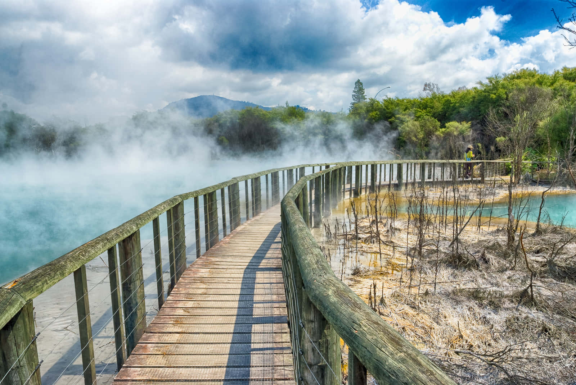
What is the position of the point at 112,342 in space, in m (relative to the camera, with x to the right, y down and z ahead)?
(-2.11, 1.81, 4.42)

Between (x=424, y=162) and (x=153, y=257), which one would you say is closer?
(x=153, y=257)

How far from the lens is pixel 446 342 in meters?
3.03

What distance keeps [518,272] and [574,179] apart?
1.26m

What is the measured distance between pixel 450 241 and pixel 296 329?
471cm

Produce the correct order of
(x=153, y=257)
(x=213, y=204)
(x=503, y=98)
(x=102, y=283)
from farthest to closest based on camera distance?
(x=503, y=98)
(x=153, y=257)
(x=102, y=283)
(x=213, y=204)

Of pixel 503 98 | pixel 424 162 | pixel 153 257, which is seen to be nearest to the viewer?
pixel 153 257

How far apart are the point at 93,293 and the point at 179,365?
17.9 feet

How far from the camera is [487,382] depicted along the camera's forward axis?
2.49 metres

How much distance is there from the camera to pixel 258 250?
4602mm

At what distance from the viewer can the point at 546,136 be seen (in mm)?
14883

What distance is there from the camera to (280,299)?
3.14 m

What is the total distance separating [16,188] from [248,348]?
35.0 m

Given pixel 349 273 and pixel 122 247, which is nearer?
pixel 122 247

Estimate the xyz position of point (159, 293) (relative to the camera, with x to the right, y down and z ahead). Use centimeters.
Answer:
(-107, 84, 306)

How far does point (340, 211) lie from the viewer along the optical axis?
9.38 m

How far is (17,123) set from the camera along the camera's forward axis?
4528 centimetres

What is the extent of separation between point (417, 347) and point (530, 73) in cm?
2957

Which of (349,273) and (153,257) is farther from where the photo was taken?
(153,257)

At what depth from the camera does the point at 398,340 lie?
0.72 metres

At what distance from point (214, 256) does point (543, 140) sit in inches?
647

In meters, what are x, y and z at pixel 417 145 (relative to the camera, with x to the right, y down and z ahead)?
(9.02, -3.27, 25.75)

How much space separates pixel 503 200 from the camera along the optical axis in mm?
10805
